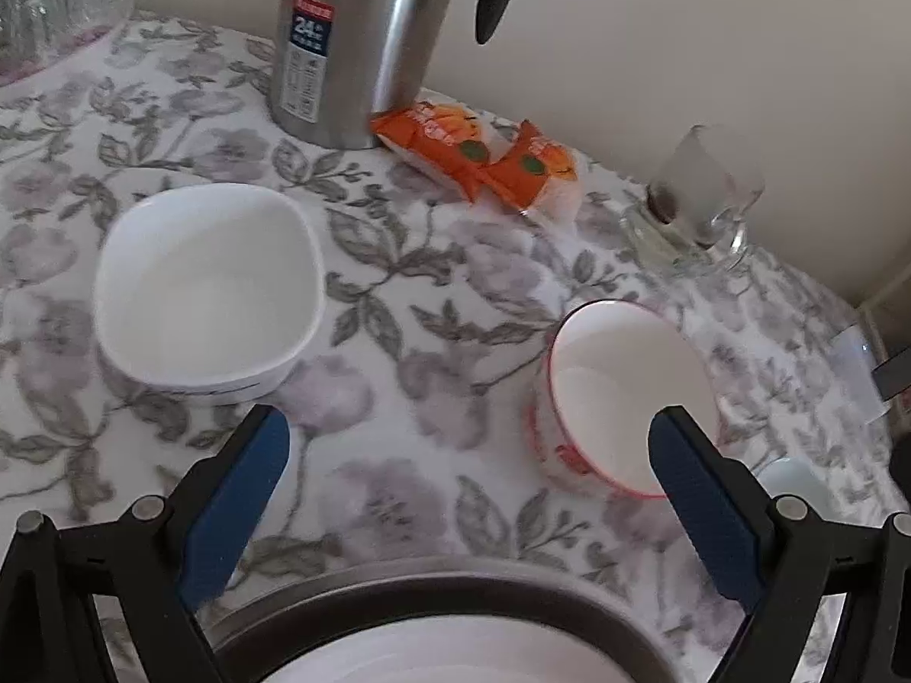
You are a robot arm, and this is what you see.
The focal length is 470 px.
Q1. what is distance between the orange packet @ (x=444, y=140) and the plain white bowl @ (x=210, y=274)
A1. Estimated: 191 millimeters.

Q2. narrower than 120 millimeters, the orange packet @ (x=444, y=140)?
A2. yes

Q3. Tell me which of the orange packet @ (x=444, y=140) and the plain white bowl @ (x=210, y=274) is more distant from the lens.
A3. The orange packet is more distant.

